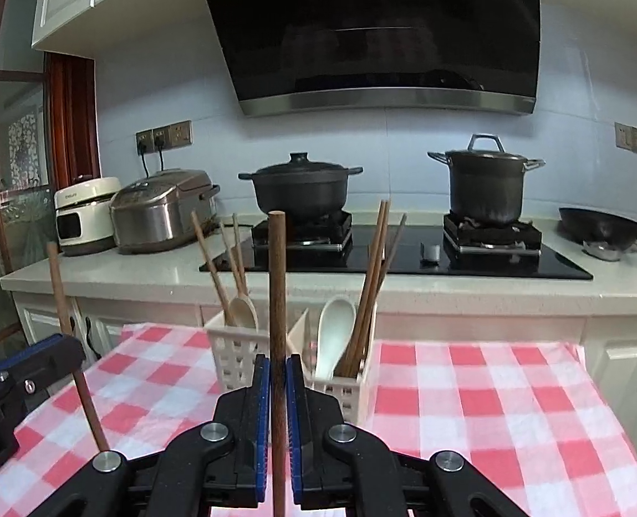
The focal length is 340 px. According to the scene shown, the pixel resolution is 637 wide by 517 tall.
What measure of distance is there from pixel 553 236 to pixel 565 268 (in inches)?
14.19

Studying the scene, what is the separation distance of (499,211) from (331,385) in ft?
1.961

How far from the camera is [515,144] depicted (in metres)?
0.933

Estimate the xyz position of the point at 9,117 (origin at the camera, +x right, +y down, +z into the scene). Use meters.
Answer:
(-1.207, -0.615, 0.868)

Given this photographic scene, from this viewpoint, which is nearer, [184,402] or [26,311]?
[184,402]

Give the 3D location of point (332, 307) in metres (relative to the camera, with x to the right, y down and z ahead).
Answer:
(0.014, 0.048, 0.336)

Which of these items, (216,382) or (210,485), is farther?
(216,382)

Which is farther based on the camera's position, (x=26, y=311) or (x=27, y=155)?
(x=27, y=155)

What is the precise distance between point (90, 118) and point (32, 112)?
0.942 ft

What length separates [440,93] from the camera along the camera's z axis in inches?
33.72

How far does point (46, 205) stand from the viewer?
1.198 metres

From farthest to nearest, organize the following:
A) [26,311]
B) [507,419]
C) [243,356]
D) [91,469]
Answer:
[26,311] → [507,419] → [243,356] → [91,469]

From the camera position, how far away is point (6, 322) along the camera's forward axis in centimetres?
88.3

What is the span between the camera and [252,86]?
90.9cm

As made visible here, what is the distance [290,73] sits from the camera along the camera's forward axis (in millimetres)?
874

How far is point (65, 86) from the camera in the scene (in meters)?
1.048

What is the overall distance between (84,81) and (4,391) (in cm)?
156.3

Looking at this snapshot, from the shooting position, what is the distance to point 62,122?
1066 millimetres

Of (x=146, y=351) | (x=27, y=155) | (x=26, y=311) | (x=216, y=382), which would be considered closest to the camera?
(x=216, y=382)

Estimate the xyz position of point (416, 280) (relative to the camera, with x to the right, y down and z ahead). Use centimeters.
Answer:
(16.2, 3.4, 55.0)

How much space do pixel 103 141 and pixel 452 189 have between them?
1335 mm

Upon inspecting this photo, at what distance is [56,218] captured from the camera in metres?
0.876

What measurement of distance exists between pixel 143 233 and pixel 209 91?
1.925 ft
